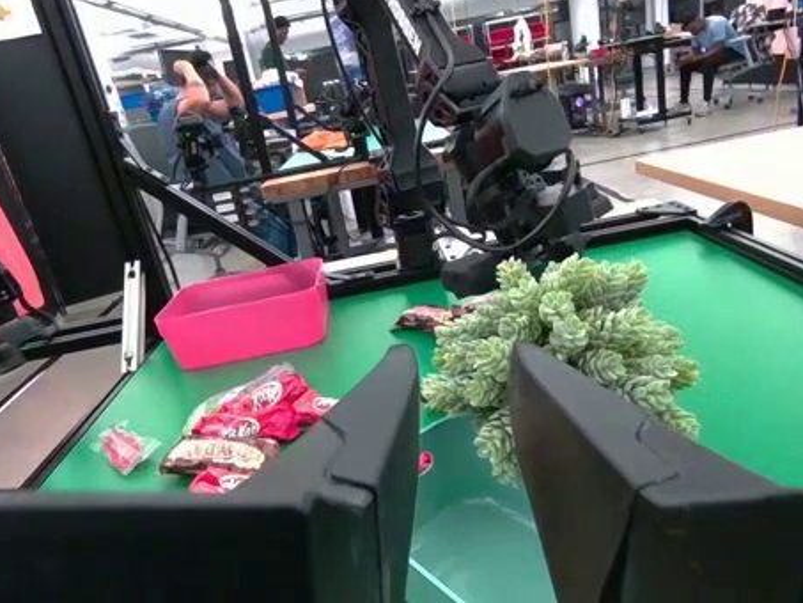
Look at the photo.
1. How far do I need to slide sideways to line up with the dark brown candy bar @ (x=201, y=453) in cm? Round it.
17 centimetres left
2. You're trying to reach the green spiky plant @ (x=630, y=353). Move left or right?
right
3. What's the distance from my viewpoint to the dark brown candy bar @ (x=201, y=453) in cm? Round it.
45 centimetres
4. Distance from the jaw tips to the green spiky plant @ (x=630, y=353) along the approach axis in cm? Round it.
18 centimetres
5. Tell me the up/down offset of the dark brown candy bar @ (x=201, y=453) relative to the end effector's line of sight in the wrist image. I need it in cm. Round it.
23 centimetres down
